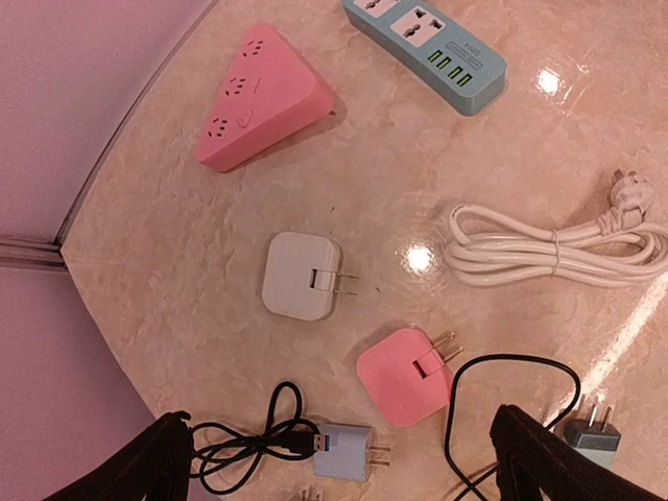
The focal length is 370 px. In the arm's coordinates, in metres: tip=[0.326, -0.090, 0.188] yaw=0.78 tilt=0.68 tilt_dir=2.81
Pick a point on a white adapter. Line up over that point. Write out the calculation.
White adapter: at (303, 261)
Where the gripper would land: (417, 353)
Error right in the picture ≈ -0.085 m
Error up in the picture ≈ 0.068 m
Picture right, in the arm's axes = (cos(yaw), sin(yaw)) = (cos(0.78), sin(0.78)) = (0.711, 0.703)
Picture up, in the arm's axes = (-sin(yaw), cos(yaw)) = (-0.703, 0.711)
Move = error right × picture right + error up × picture up = -0.085 × (0.711, 0.703) + 0.068 × (-0.703, 0.711) = (-0.108, -0.011) m
Goal = tip + move = (0.326, -0.090) + (-0.108, -0.011) = (0.218, -0.101) m
Length of the move = √((-0.108)² + (-0.011)²) = 0.109 m
Lined up already (within 0.02 m)? 0.109 ≥ 0.02, so no
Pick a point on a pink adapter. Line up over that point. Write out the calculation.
Pink adapter: at (272, 96)
Where the gripper would land: (417, 353)
Error right in the picture ≈ -0.097 m
Error up in the picture ≈ 0.198 m
Picture right, in the arm's axes = (cos(yaw), sin(yaw)) = (cos(0.78), sin(0.78)) = (0.711, 0.703)
Picture up, in the arm's axes = (-sin(yaw), cos(yaw)) = (-0.703, 0.711)
Move = error right × picture right + error up × picture up = -0.097 × (0.711, 0.703) + 0.198 × (-0.703, 0.711) = (-0.208, 0.073) m
Goal = tip + move = (0.326, -0.090) + (-0.208, 0.073) = (0.118, -0.017) m
Length of the move = √((-0.208)² + 0.073²) = 0.220 m
Lined up already (within 0.02 m)? 0.220 ≥ 0.02, so no
